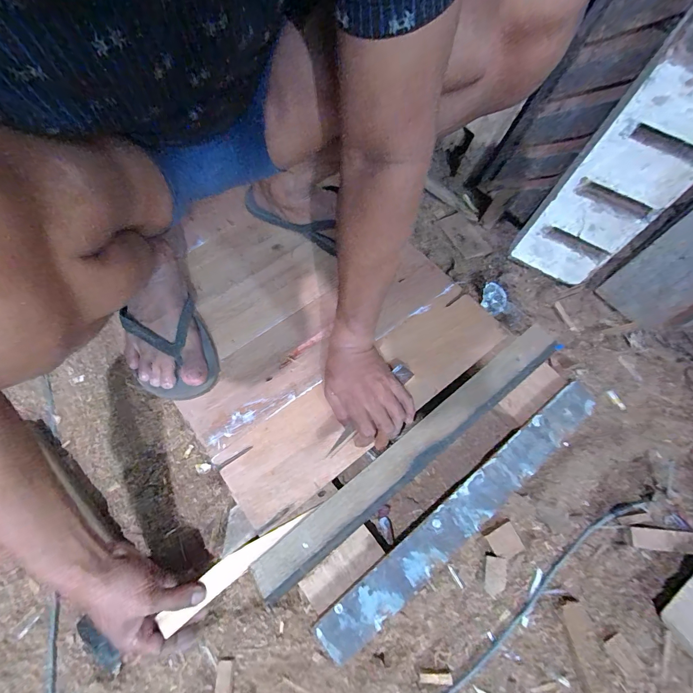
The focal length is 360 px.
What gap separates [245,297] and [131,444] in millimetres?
288

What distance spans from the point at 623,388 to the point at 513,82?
0.497 metres

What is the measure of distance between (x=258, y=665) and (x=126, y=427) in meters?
0.374

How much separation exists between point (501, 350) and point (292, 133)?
42.5cm

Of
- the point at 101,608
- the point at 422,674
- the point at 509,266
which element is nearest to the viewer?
the point at 101,608

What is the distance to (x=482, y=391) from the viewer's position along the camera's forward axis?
0.557 m

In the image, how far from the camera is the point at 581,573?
47.4cm

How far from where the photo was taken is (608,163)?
52.5 cm

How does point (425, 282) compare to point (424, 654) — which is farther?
point (425, 282)

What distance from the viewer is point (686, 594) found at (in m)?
0.446

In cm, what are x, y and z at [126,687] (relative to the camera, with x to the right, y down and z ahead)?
(-26.0, 40.1, 40.9)

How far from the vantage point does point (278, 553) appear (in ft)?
1.418

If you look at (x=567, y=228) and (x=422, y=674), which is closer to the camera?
(x=422, y=674)

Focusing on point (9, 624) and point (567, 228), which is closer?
point (9, 624)

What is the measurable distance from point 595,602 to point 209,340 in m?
0.609

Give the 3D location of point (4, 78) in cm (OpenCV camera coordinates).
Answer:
(-16.9, -13.1, 17.4)

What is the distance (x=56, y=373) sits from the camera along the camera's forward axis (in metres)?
0.586

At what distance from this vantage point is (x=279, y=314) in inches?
22.71

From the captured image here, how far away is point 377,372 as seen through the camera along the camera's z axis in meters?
0.479

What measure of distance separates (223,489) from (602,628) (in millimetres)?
504

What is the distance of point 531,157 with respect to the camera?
0.632 m

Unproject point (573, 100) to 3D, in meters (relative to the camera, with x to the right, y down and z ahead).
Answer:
(0.330, -0.361, 0.557)

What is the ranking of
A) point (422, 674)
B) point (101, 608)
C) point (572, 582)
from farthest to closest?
point (572, 582) → point (422, 674) → point (101, 608)
